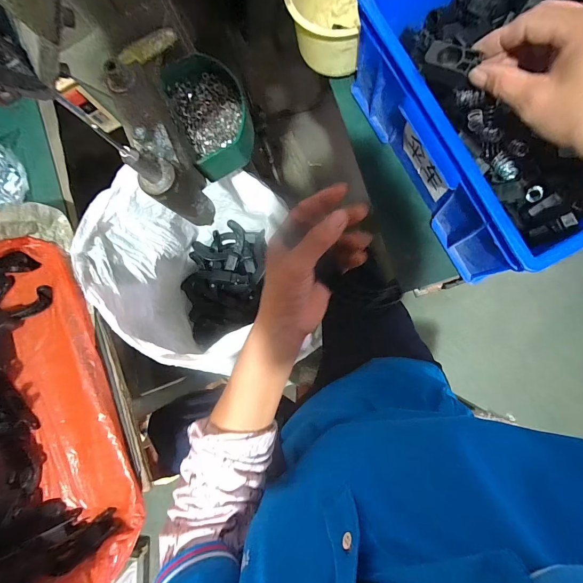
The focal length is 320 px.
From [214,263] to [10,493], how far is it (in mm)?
563

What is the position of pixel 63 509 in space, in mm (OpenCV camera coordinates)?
(-328, 315, 450)

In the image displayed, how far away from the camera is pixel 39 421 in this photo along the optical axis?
1.561 ft

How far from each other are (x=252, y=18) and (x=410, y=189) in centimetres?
92.5

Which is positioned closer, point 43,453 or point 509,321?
point 43,453

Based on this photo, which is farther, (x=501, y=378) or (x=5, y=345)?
(x=501, y=378)

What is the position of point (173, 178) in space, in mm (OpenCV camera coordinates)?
(-113, -107, 312)

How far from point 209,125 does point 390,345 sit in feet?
1.51

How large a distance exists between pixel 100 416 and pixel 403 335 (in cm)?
51.0

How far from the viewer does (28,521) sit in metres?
0.45

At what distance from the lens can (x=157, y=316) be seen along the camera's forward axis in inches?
24.38

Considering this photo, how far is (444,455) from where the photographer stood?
9.17 inches

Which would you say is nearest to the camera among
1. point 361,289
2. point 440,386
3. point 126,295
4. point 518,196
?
point 518,196

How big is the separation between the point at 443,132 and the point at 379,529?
0.35m

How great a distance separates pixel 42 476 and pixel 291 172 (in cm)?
100.3

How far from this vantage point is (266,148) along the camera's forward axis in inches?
30.12

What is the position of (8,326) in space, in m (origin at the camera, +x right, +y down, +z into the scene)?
(-0.415, 0.052, 0.472)

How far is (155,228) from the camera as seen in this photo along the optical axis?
1.955ft

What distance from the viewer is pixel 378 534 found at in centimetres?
18.9

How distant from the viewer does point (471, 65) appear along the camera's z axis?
10.46 inches

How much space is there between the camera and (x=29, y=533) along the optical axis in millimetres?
448

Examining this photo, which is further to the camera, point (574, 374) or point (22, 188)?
point (574, 374)

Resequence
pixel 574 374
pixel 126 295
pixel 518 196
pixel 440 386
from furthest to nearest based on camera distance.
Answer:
pixel 574 374, pixel 126 295, pixel 440 386, pixel 518 196
